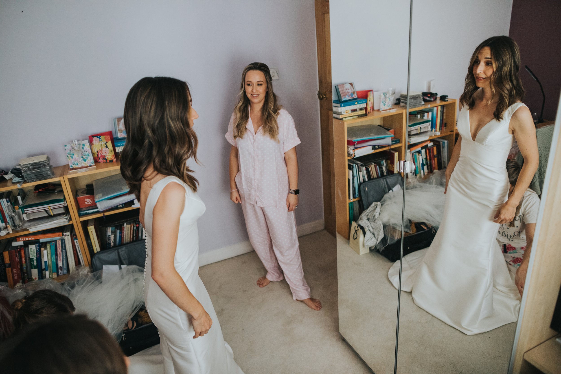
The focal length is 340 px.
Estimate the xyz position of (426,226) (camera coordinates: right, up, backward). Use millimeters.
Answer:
(516, -138, -1208)

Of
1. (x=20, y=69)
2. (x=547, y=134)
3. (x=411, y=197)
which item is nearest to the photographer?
(x=547, y=134)

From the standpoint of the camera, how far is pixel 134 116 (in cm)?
113

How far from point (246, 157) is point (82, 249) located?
1.25 metres

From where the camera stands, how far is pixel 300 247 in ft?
9.93

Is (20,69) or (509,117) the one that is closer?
(509,117)

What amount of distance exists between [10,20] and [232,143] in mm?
1467

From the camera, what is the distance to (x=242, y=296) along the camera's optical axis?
2.50 metres

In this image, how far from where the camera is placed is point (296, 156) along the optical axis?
261cm

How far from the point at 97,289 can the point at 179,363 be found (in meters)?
1.04

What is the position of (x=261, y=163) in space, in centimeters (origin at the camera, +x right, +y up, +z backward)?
(-12, 15, -220)

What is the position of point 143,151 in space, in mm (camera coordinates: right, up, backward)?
(-456, 118, -1146)

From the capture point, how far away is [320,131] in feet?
9.69

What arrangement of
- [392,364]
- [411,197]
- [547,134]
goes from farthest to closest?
[392,364] > [411,197] > [547,134]

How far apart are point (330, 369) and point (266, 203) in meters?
1.03

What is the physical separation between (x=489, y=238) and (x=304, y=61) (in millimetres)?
2109

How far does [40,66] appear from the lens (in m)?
2.12

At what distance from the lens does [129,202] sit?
232 centimetres

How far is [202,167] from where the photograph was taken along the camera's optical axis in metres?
2.67

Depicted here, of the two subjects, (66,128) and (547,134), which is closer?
(547,134)

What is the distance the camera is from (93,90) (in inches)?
89.2

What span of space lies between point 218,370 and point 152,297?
1.50 feet
